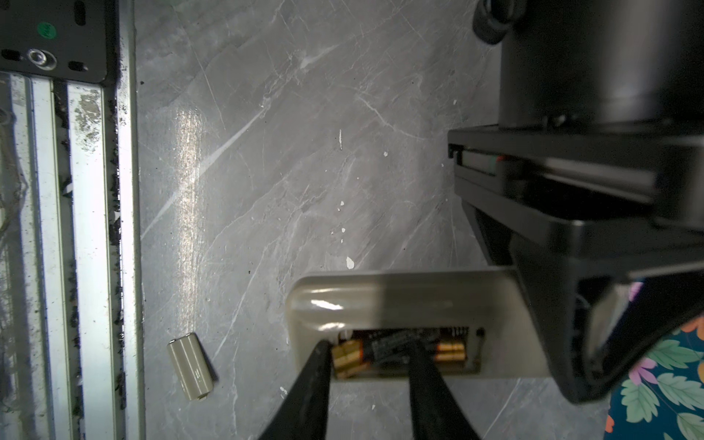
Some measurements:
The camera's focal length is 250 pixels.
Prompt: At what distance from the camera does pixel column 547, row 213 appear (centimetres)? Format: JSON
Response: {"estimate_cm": 6.2}

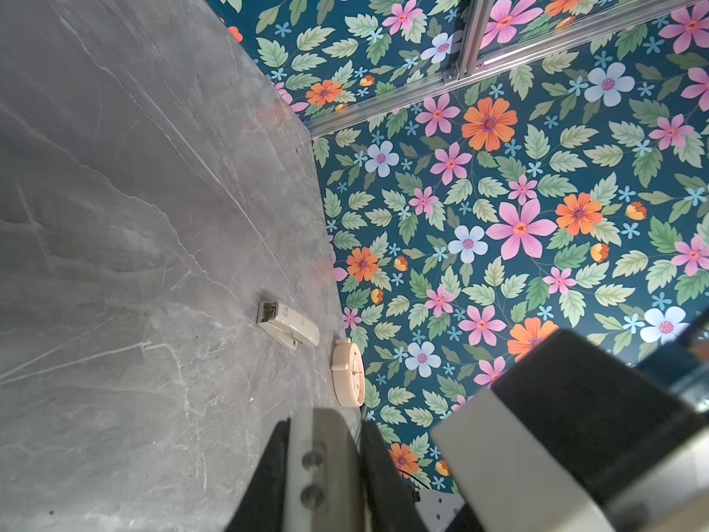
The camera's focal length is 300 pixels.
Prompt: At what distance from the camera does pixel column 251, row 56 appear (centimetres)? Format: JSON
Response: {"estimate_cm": 53.0}

